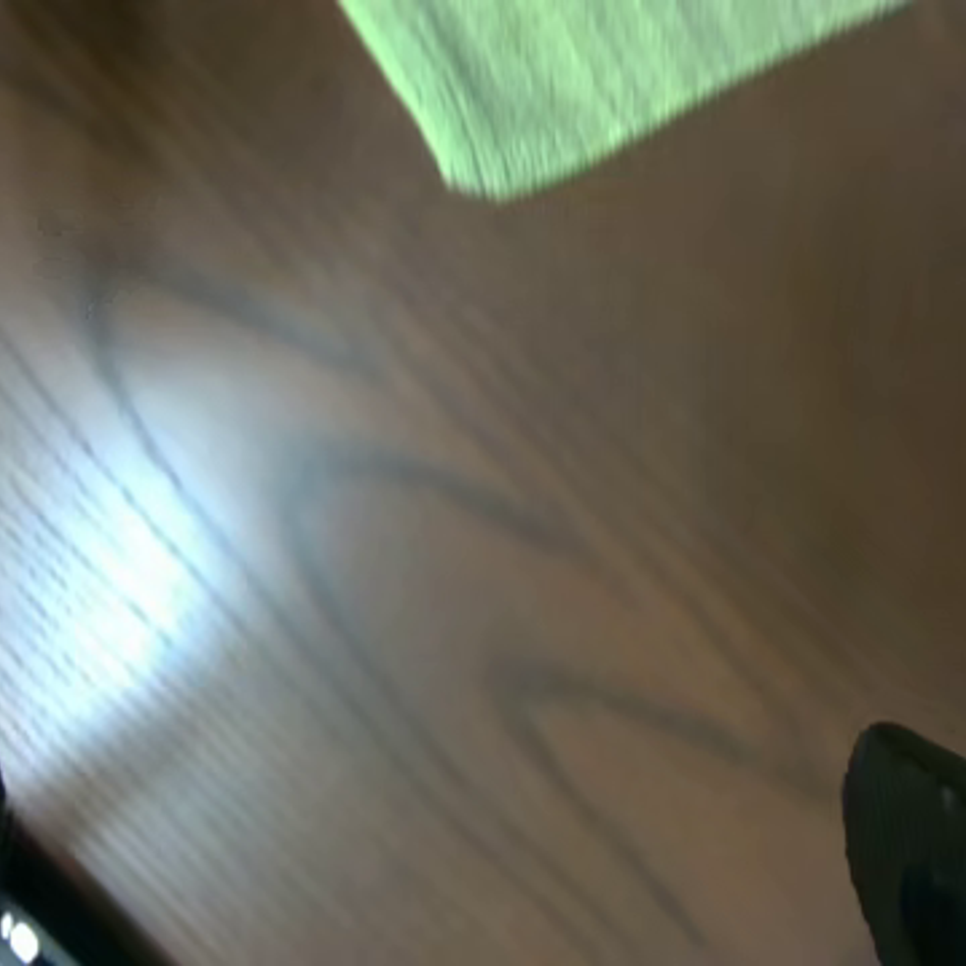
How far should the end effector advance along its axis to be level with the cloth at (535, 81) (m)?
0.215

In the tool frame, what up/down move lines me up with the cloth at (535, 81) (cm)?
7.2 up

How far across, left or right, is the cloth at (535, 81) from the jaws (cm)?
3.6 right

